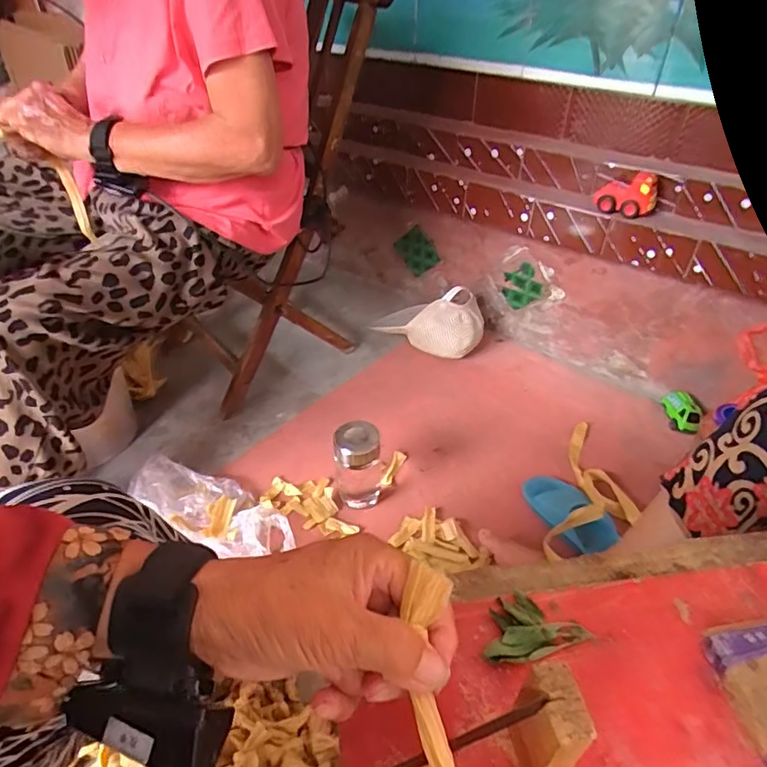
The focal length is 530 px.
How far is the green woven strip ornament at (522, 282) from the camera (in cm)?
122.5
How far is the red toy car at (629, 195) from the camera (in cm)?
94.8
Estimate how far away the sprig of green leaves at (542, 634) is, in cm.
32.6
